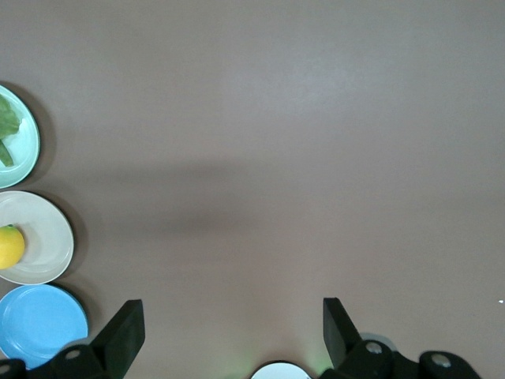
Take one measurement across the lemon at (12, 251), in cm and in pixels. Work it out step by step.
Physical size ≈ 7.7 cm
Edge pixels: (12, 226), (12, 266)
Apparent size = 266 - 226 = 40 px
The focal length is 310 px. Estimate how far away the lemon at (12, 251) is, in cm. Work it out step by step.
Distance from the camera = focal length × physical size / apparent size = 310 × 7.7 / 40 = 59.7 cm
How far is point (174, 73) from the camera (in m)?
0.545
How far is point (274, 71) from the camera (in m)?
0.542
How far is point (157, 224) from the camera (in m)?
0.608
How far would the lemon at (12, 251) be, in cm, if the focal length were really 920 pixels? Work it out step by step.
Distance from the camera = focal length × physical size / apparent size = 920 × 7.7 / 40 = 177.1 cm
